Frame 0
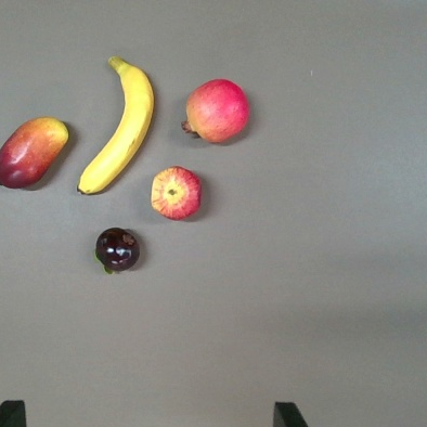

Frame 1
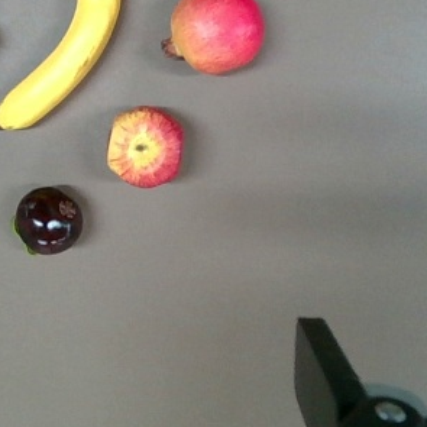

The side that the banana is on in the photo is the left.
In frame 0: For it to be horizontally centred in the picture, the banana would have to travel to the right.
